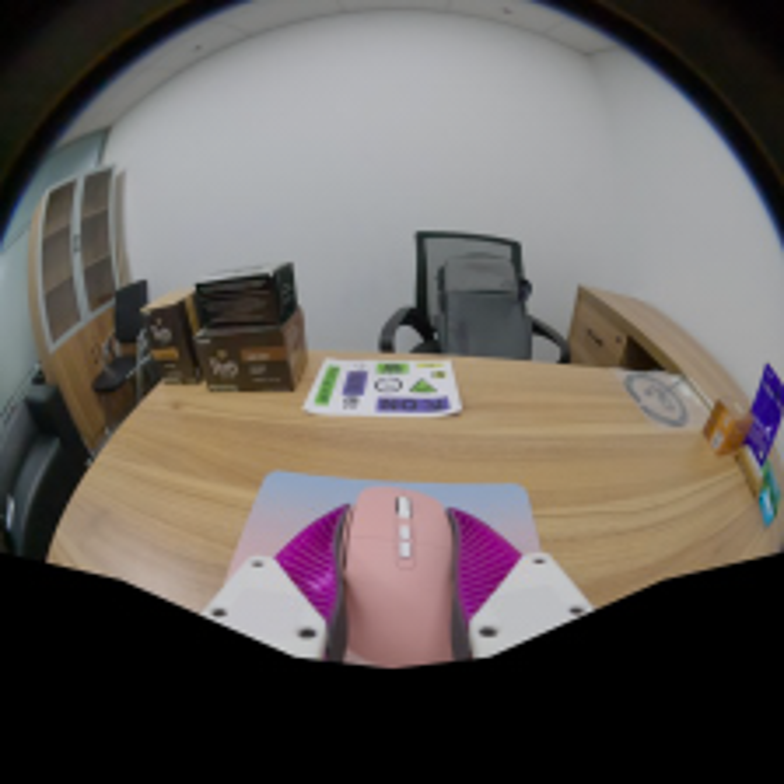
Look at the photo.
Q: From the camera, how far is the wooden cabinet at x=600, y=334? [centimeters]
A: 94 cm
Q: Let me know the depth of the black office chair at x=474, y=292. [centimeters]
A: 97 cm
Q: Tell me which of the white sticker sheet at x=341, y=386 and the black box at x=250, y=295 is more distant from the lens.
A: the white sticker sheet
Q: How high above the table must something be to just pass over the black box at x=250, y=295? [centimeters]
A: 17 cm
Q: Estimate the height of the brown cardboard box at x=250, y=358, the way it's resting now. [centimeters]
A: 9 cm
